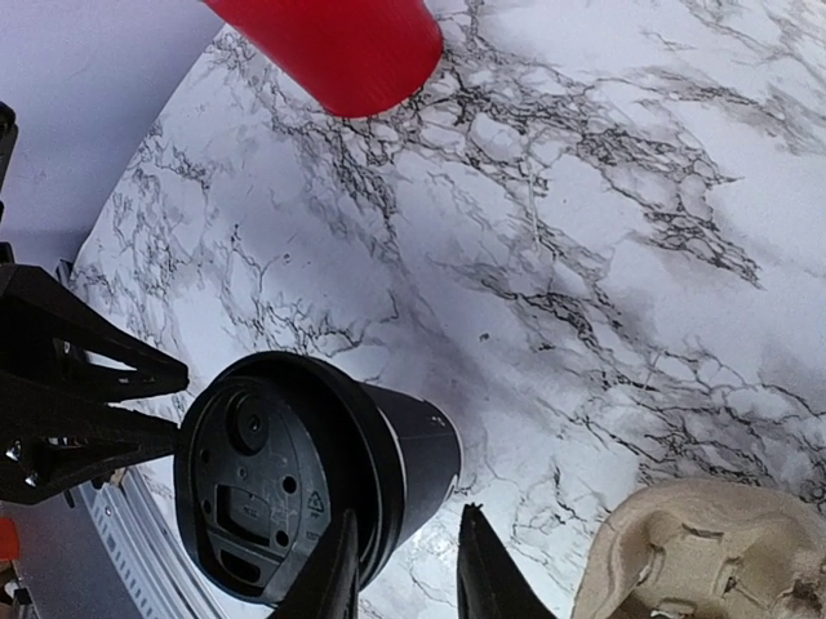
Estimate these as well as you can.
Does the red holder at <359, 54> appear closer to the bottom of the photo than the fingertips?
no
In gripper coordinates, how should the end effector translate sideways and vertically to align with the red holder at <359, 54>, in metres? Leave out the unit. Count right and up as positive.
-0.025, 0.118
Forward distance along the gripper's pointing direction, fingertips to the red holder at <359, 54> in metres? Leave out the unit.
0.212
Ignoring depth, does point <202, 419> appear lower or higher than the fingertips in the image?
higher
